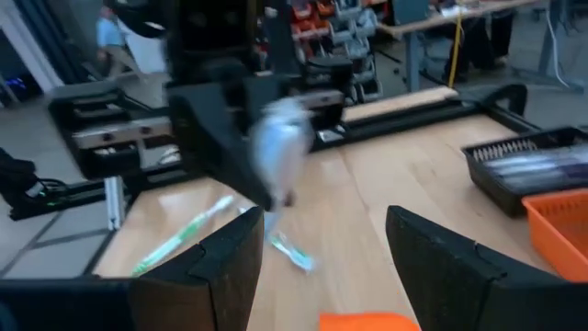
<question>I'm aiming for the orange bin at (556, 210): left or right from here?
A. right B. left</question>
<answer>A.</answer>
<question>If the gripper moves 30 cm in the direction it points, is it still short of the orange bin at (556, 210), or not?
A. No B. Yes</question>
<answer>A.</answer>
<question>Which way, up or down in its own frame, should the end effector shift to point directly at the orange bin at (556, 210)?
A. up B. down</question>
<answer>B.</answer>
